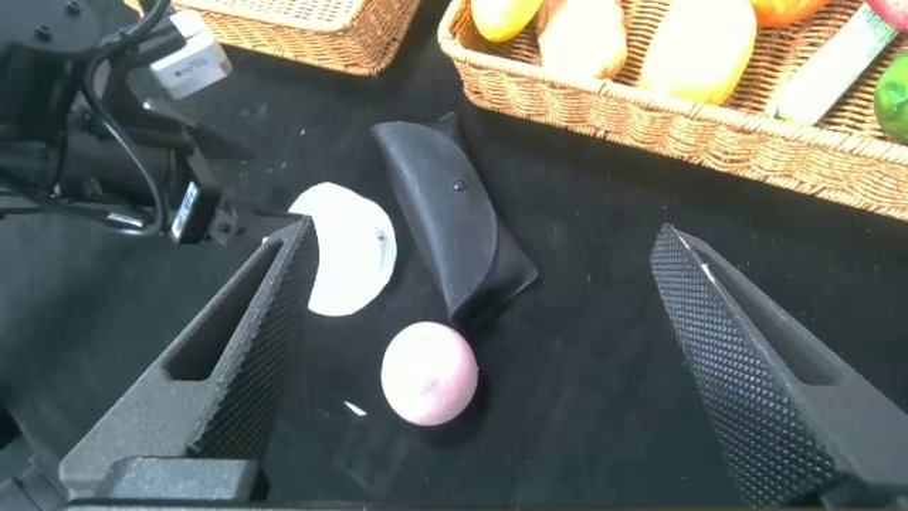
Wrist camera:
Q: Roughly where is the pale pink bun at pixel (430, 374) relative to the camera, in centimeters? Use x right, y down, z forward for the axes and give x, y, z.
A: [-1.4, 7.5, 30.2]
Q: With axes x right, y down, z forward, give the vector in centimeters that goes from the camera to the black half-moon pouch.
A: [1.6, -0.2, 32.3]
